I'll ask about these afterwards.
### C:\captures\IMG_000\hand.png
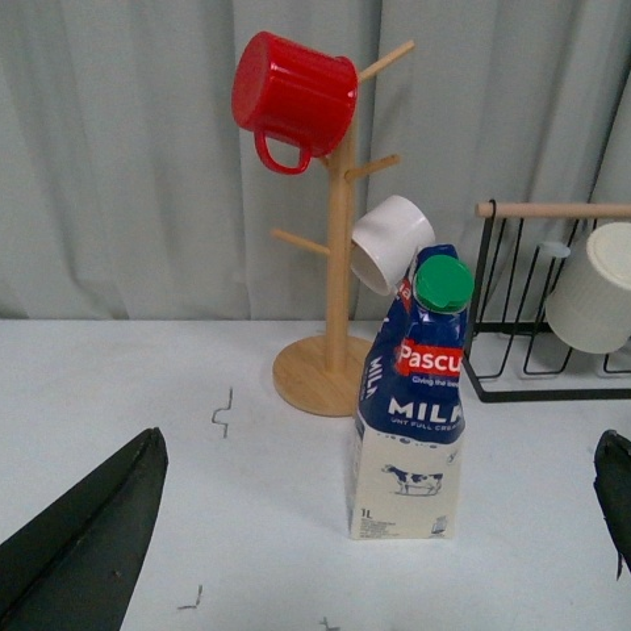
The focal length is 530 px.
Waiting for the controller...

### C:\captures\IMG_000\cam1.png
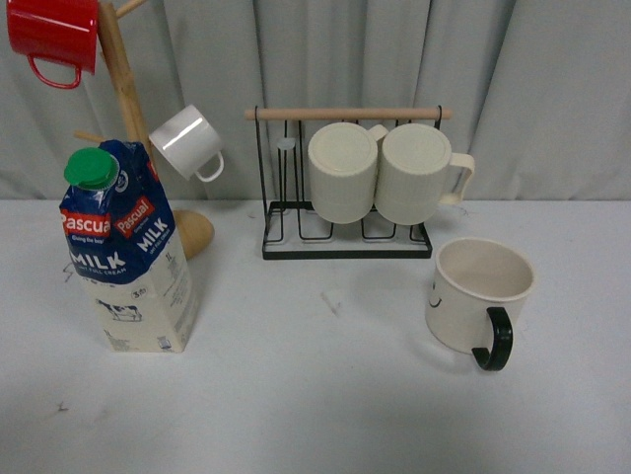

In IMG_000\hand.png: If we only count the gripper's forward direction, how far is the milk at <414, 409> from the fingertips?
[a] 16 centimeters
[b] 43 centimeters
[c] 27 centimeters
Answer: a
